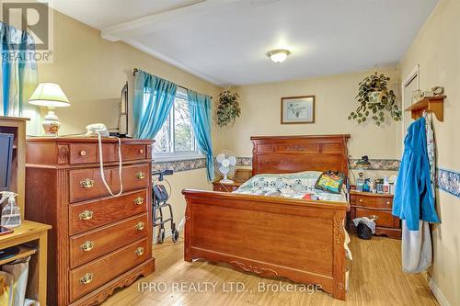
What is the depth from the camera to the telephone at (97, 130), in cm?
195.8
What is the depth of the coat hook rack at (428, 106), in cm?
198.2
